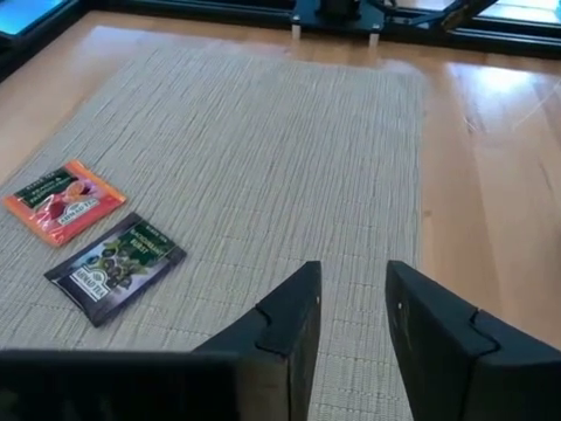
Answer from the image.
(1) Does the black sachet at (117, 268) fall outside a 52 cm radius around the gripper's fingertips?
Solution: no
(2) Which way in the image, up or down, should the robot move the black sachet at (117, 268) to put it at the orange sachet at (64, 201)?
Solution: up
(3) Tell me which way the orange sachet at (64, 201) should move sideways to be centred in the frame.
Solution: right
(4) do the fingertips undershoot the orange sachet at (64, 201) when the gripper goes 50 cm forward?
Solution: no
